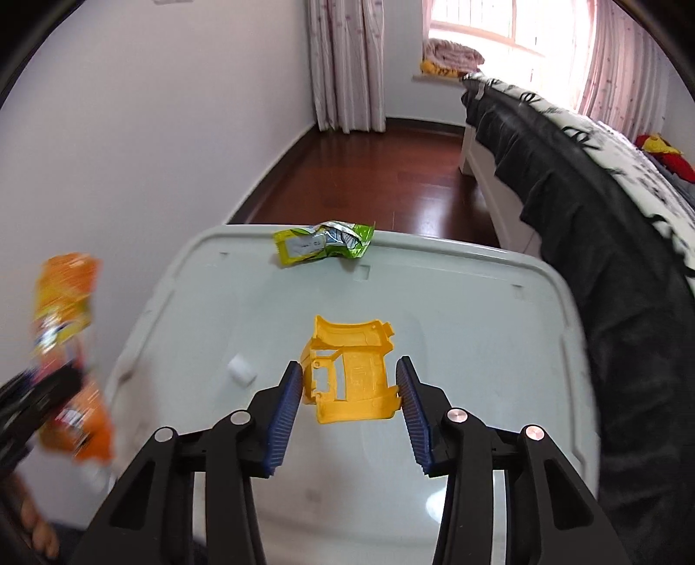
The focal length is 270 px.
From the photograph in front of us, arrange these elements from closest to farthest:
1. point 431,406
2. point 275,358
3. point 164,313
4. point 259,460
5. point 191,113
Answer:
point 259,460 < point 431,406 < point 275,358 < point 164,313 < point 191,113

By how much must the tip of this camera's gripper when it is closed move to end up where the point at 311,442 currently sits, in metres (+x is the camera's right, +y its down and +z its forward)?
(-0.038, 0.098, 0.101)

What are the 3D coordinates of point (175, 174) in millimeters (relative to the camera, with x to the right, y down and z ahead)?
(-489, -359, 567)

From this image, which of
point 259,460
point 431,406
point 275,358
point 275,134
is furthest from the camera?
point 275,134

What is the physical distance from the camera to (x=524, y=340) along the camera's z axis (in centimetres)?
27.8

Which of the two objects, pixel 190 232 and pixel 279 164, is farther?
pixel 279 164

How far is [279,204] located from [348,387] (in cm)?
113.7

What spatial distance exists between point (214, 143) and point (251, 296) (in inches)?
27.77

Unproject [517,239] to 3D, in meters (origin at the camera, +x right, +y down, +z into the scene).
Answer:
(0.453, -0.170, 0.607)

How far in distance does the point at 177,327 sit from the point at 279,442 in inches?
12.63

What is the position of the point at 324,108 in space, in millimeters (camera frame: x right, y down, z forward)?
(-177, -1304, 1454)

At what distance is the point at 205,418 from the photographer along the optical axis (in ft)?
0.79

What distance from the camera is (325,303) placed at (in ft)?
1.06

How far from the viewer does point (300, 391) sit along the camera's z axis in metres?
0.11

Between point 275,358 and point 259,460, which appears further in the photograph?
point 275,358

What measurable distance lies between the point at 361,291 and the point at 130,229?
576 millimetres

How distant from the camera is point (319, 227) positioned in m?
0.33

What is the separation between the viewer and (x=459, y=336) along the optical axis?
28.8 centimetres

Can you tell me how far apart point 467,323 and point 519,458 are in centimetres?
25.7

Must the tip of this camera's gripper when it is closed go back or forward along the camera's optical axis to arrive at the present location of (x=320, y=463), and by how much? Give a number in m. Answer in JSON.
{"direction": "forward", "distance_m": 0.088}

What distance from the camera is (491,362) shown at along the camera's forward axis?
26.7cm

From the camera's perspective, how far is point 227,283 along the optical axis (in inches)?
13.86

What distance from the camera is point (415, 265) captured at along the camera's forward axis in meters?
0.35

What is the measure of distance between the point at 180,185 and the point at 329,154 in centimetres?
101.9

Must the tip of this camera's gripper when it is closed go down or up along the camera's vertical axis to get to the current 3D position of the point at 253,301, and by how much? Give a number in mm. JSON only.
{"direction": "up", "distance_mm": 38}

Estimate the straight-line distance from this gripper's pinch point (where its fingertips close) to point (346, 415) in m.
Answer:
0.03

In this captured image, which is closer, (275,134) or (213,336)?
(213,336)
